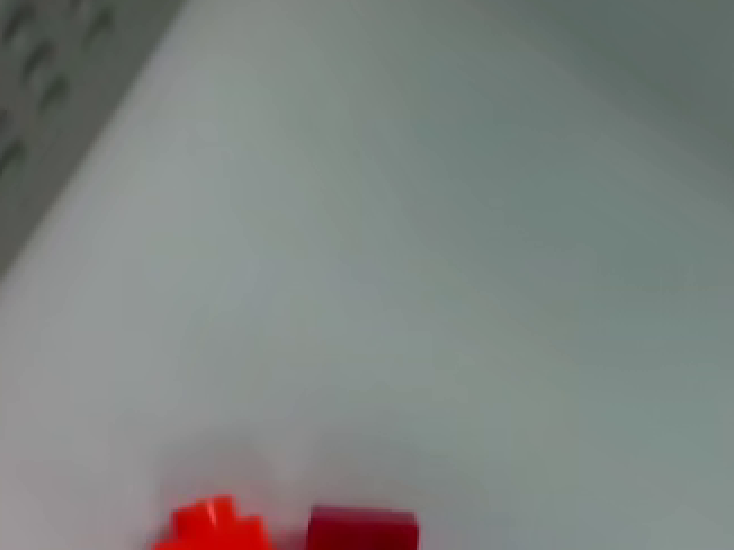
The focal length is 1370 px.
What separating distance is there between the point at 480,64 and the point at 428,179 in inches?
0.80

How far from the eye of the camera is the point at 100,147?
0.210 m

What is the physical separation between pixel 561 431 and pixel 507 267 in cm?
2.6

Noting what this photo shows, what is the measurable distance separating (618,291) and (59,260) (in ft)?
0.276

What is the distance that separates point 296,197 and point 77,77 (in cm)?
4.4

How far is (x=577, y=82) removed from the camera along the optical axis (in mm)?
216

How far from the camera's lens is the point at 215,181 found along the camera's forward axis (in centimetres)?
21.0

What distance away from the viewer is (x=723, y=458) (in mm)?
204

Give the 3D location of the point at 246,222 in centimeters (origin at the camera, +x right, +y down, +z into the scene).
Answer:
(-1.8, -0.8, 20.9)

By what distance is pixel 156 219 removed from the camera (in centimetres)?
20.8

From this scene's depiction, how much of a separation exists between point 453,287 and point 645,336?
0.030m

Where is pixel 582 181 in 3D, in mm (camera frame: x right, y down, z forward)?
(33, -14, 213)

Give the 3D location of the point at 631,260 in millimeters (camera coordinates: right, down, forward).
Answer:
(41, -2, 210)

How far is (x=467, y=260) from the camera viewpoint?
0.209m

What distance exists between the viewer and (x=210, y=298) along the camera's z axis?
20.6cm

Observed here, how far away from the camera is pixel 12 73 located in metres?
0.158

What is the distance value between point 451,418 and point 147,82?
0.069m

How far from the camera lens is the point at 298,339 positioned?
20.6 cm
